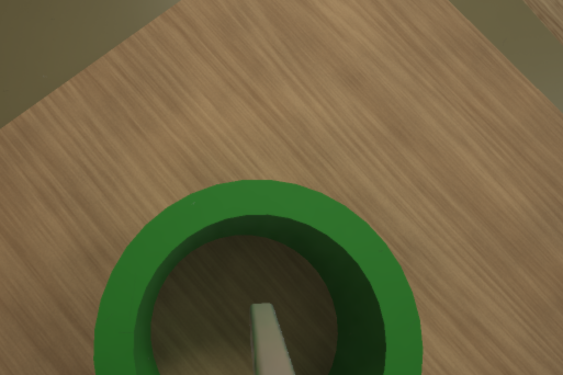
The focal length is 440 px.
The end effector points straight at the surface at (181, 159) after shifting 0.012 m right and 0.025 m up.
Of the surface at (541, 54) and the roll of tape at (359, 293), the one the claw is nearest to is the roll of tape.
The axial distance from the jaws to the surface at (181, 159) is 0.087 m.
